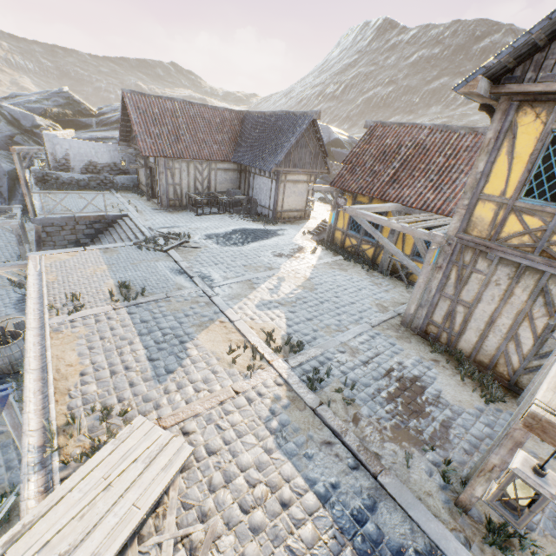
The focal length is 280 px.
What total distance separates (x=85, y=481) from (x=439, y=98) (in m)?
103

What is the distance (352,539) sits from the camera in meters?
3.69

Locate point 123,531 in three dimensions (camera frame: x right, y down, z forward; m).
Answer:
(-1.87, 3.07, 3.37)

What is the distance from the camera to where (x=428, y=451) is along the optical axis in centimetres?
488

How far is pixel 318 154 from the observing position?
16.9 metres

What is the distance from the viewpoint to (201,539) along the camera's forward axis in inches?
139

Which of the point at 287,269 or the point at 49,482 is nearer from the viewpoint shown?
the point at 49,482

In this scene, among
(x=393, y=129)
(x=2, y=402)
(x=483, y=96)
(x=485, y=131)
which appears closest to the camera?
(x=2, y=402)

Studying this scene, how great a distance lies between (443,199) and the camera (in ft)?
31.6

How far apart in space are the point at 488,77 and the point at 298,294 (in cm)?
688

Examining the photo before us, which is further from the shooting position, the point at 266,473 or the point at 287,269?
the point at 287,269

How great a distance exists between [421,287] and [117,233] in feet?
46.3

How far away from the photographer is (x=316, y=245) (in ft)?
46.4

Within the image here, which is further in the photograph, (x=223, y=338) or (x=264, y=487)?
(x=223, y=338)

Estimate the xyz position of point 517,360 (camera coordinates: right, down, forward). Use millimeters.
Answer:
(5441, 1886, 6320)

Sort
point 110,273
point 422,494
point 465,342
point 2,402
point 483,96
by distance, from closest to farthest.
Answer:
point 422,494 < point 2,402 < point 483,96 < point 465,342 < point 110,273

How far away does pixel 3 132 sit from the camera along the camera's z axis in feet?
72.3

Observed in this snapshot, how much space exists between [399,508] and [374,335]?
13.9ft

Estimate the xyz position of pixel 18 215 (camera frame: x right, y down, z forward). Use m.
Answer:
(-12.89, -3.13, 13.82)

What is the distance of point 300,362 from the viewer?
21.4 feet

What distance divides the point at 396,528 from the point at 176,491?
10.2 feet

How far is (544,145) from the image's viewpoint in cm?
531

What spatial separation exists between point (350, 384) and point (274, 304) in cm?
342
